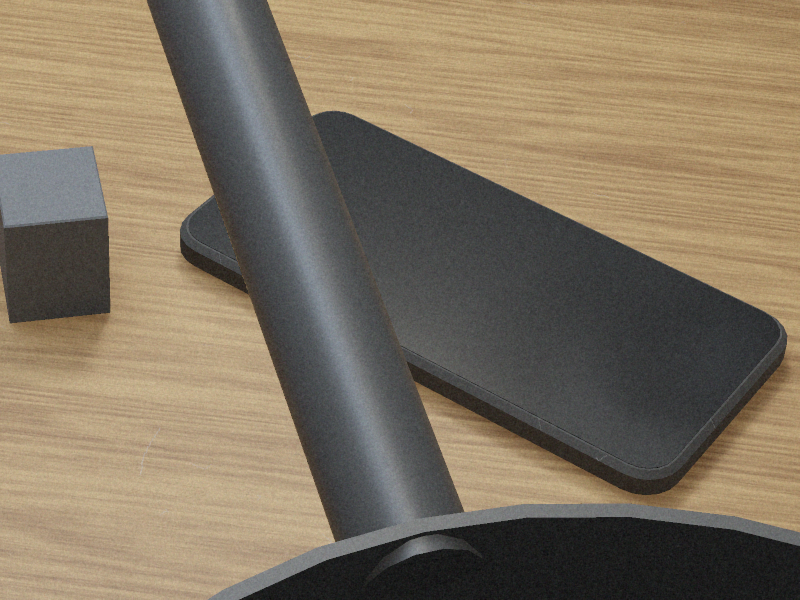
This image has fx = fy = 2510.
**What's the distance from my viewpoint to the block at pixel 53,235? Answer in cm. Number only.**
58.1

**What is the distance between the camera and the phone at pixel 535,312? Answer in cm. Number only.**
59.9

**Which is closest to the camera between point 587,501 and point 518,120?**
point 587,501

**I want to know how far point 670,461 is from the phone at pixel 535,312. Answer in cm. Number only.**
5.6

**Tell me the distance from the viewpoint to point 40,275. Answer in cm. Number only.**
58.9

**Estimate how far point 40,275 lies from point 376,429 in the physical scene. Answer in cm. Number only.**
19.6

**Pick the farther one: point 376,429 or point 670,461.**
point 670,461

